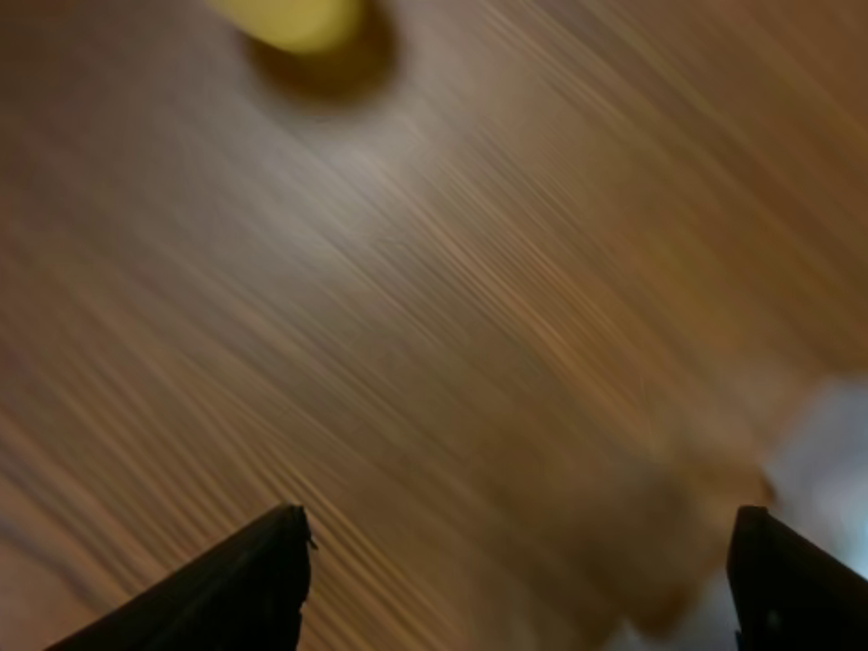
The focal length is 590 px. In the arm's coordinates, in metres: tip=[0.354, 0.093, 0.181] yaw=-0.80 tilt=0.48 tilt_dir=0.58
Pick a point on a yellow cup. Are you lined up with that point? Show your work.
Yellow cup: pixel (302, 26)
Spot straight below the gripper: (482, 400)
Offset right in the picture ≈ -0.081 m
Offset up in the picture ≈ 0.166 m
Picture right, in the arm's axes = (cos(yaw), sin(yaw)) = (cos(-0.80), sin(-0.80)) = (0.697, -0.717)
Picture up, in the arm's axes = (-sin(yaw), cos(yaw)) = (0.717, 0.697)
Move = offset right × picture right + offset up × picture up = -0.081 × (0.697, -0.717) + 0.166 × (0.717, 0.697) = (0.063, 0.174) m
New position = tip + move = (0.354, 0.093) + (0.063, 0.174) = (0.417, 0.267) m
Distance to move = √(0.063² + 0.174²) = 0.185 m
Lined up (within 0.02 m)? 0.185 ≥ 0.02, so no
